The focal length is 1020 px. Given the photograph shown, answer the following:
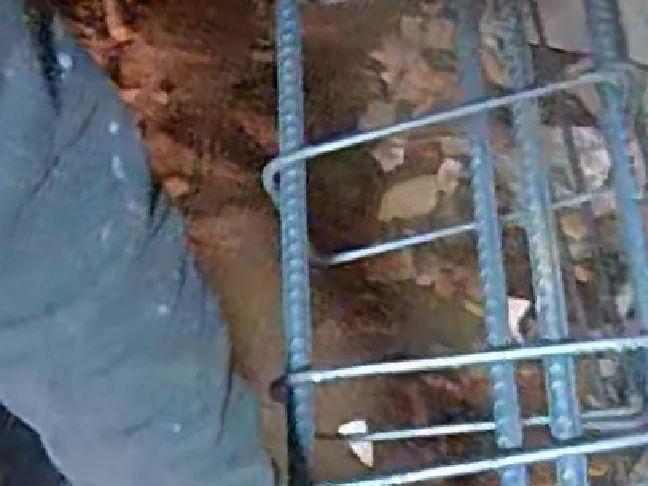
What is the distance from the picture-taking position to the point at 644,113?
1.449 m

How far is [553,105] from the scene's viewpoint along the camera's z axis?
1.500 metres

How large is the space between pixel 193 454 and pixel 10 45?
171mm

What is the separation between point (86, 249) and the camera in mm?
360

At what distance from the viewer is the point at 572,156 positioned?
4.747 feet

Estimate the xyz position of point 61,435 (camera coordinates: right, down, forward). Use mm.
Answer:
(-102, 75, 401)

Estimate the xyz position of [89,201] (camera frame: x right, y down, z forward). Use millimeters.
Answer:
(-80, -14, 357)

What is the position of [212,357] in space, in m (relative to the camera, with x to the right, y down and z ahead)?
(-0.044, 0.045, 0.403)

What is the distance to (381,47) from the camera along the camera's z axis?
159.9 cm

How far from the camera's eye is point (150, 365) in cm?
38.5

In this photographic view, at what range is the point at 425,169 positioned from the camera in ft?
4.872

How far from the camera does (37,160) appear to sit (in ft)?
1.111

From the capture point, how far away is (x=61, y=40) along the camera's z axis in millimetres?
336
